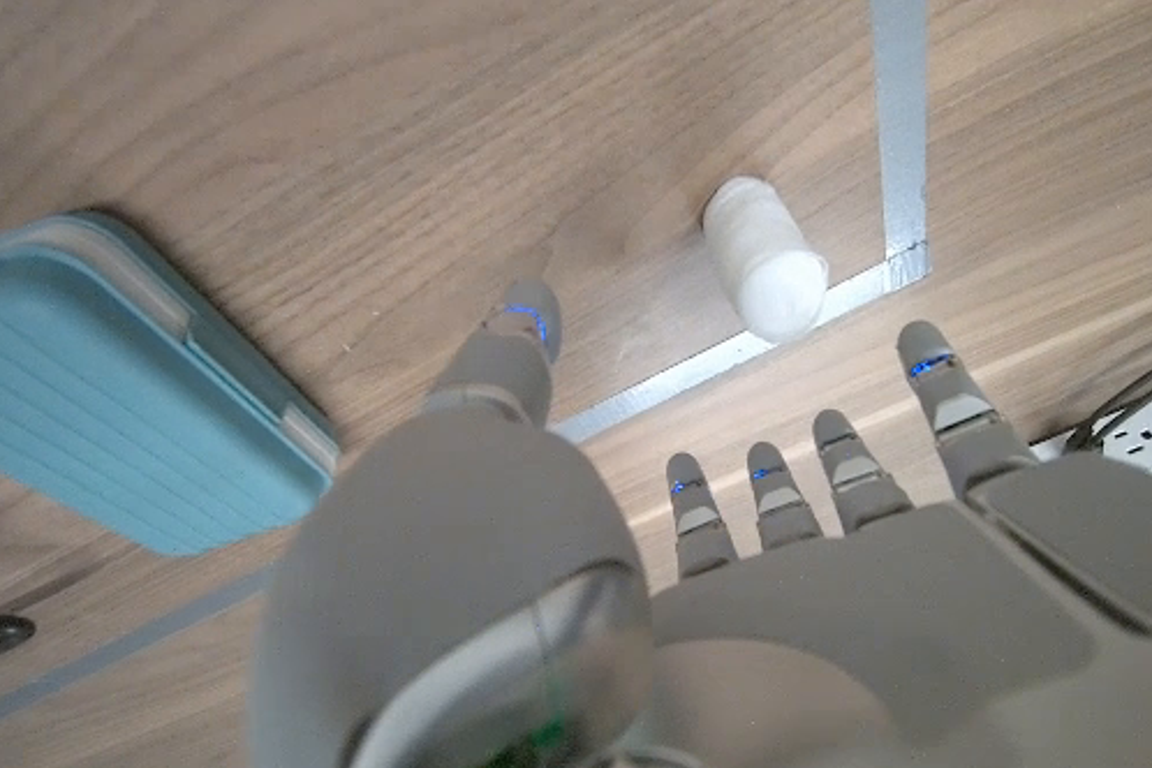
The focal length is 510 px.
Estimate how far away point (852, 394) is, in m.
0.301
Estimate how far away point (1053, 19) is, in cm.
18.1
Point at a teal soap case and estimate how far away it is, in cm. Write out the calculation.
Pixel: (100, 410)
Edge pixels: (57, 501), (175, 268)
Size in the image = √((175 - 57)² + (501 - 268)²) = 261 px
Real size ≈ 8.8 cm
Depth = focal length · real size / size in the image = 510 · 8.8 / 261 = 17.2 cm
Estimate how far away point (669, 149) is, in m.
0.186
